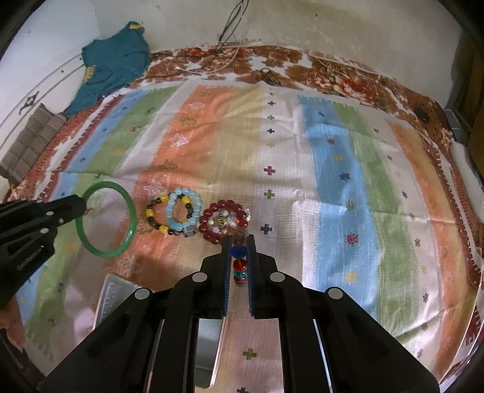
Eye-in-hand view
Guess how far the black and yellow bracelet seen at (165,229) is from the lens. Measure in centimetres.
~25.8 cm
